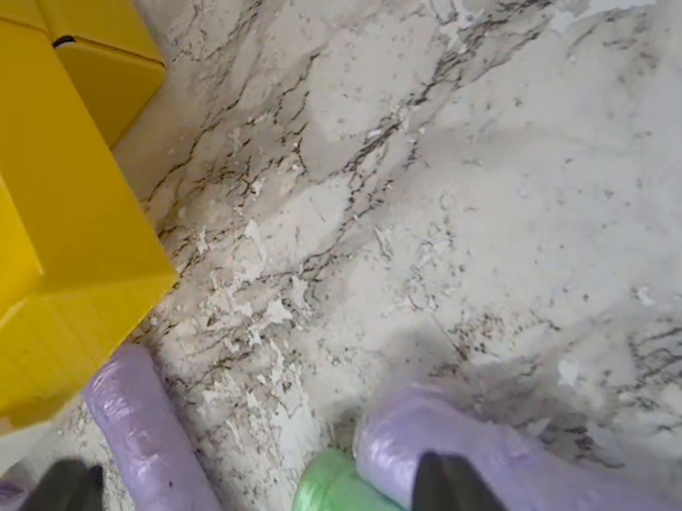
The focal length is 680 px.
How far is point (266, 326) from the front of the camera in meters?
0.323

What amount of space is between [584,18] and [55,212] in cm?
19.5

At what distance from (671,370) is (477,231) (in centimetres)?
7.2

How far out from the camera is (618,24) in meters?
0.244

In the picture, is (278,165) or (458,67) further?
(278,165)

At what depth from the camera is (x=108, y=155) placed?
0.258 metres

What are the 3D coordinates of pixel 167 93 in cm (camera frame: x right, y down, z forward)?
(-9.3, -8.1, 35.1)

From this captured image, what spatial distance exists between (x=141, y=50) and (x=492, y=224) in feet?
0.615

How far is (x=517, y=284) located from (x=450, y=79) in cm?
7.6

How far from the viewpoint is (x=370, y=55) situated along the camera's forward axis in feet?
0.955

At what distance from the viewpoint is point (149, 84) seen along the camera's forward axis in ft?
1.122

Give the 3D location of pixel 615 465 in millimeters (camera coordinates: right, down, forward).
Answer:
(86, 60, 254)

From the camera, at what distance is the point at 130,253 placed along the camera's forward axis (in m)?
0.236

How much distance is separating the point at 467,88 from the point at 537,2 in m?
0.039

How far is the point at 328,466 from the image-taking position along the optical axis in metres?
0.277

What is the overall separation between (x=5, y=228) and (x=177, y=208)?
3.40 inches

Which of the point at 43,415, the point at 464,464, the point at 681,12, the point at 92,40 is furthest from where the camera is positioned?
the point at 92,40

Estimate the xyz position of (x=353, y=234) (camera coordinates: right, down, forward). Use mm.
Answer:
(4, -10, 299)

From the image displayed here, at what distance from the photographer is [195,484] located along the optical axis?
32.2 centimetres

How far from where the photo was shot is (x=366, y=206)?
295mm

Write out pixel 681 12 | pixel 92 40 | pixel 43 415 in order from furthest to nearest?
pixel 92 40
pixel 43 415
pixel 681 12

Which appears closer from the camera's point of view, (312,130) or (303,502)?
(303,502)

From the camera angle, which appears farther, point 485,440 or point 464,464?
point 485,440
